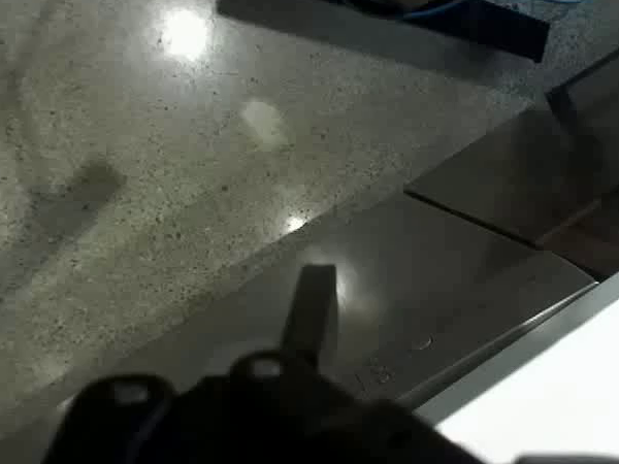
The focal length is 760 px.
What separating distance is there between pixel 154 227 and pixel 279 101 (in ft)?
1.008

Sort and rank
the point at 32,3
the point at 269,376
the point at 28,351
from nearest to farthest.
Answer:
1. the point at 269,376
2. the point at 32,3
3. the point at 28,351

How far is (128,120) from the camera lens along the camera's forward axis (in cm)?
131.9

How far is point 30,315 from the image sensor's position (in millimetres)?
1356

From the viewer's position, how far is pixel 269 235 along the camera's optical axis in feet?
4.506

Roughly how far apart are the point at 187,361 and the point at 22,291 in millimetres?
343

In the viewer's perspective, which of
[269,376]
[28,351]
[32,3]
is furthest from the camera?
[28,351]

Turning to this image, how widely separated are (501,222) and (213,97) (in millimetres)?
649

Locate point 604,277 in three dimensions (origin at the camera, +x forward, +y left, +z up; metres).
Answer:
(0.585, -0.236, -0.037)

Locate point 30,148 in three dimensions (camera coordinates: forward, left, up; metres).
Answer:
(1.312, 0.456, 0.139)

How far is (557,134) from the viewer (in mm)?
1069

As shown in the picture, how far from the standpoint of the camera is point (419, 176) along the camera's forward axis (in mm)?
1367

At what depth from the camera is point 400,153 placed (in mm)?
1368

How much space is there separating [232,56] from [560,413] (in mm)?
936

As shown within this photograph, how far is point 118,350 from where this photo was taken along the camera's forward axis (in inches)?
54.30

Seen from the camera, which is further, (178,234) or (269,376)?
(178,234)

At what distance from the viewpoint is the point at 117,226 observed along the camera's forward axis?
134.7cm

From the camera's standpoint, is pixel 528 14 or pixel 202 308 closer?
pixel 528 14

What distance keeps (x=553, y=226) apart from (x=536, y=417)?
255mm

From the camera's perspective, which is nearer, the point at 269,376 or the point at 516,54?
the point at 269,376

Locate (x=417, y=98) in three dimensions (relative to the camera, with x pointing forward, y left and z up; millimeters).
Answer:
(1354, -197, 244)

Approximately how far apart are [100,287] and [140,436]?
4.268ft

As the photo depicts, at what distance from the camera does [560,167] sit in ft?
3.006
